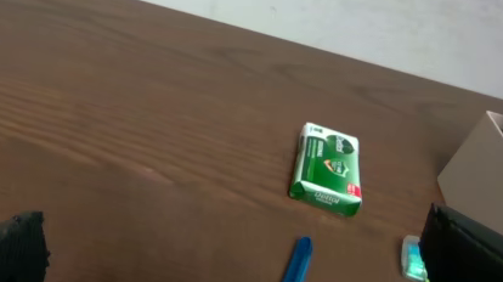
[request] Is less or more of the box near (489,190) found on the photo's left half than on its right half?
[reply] less
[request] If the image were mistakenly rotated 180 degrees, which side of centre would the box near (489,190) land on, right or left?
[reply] left
